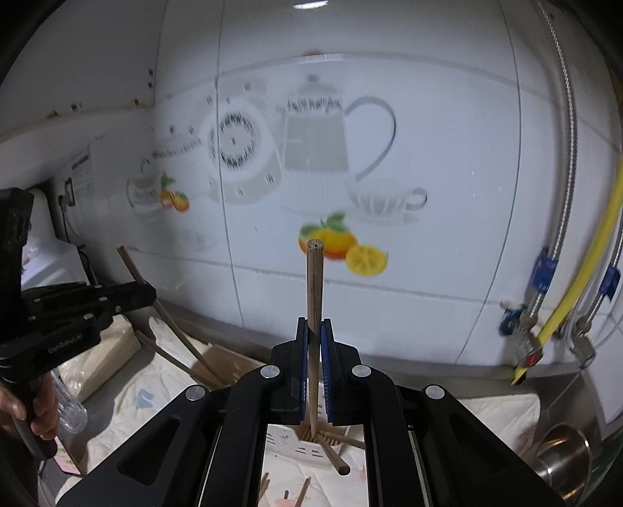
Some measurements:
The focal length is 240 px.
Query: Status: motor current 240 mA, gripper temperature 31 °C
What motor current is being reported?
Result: The reported motor current is 240 mA.
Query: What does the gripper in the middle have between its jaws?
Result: It is holding an upright wooden stick.
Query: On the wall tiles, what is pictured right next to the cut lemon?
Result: Orange fruit with green leaves.
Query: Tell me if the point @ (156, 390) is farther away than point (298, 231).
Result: yes
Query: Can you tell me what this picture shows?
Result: A black gripper works at a kitchen counter with wooden sticks and a basket, in front of white tiles decorated with pictures of fruit and tableware.
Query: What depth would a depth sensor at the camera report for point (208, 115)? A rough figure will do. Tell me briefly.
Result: In camera coordinates, point (208, 115) has a depth of 23 centimetres.
